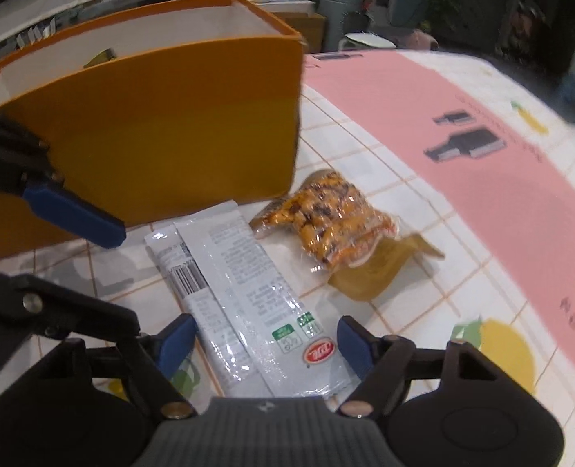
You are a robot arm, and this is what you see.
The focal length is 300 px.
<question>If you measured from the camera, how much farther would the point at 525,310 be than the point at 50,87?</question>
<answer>Approximately 7.0 centimetres.</answer>
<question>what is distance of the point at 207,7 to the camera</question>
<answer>I'd say 25.2 centimetres.</answer>
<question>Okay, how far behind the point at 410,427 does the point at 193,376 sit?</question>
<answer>Something like 9.2 centimetres.</answer>
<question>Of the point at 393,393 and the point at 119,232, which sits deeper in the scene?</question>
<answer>The point at 119,232 sits farther back.</answer>
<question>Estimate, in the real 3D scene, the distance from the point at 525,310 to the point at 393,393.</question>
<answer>Straight line: 18.9 centimetres.</answer>
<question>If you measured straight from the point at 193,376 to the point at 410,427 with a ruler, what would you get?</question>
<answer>The distance is about 12.2 centimetres.</answer>
